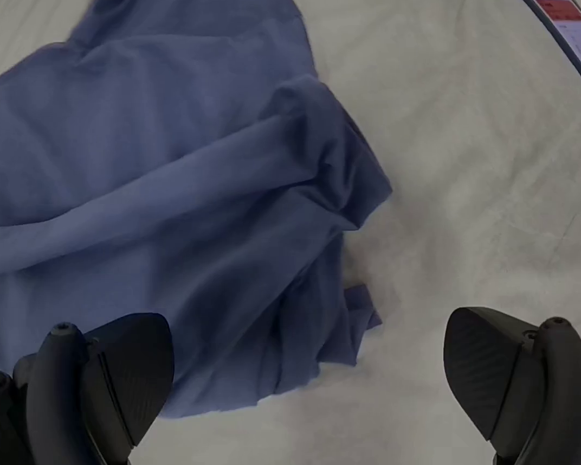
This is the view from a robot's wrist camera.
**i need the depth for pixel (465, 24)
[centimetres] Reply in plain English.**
Pixel (465, 24) lies at roughly 17.8 centimetres from the camera.

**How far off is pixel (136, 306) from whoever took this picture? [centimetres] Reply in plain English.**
The range from the camera to pixel (136, 306) is 14.5 centimetres.

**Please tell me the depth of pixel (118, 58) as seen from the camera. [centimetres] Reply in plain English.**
The estimated depth of pixel (118, 58) from the camera is 18.2 centimetres.

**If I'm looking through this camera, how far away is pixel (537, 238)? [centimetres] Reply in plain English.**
Along the camera's viewing axis, pixel (537, 238) is 14.5 centimetres out.

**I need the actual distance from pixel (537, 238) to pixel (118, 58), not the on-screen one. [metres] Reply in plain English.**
The actual distance between pixel (537, 238) and pixel (118, 58) is close to 0.311 metres.

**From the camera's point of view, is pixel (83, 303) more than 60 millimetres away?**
Yes

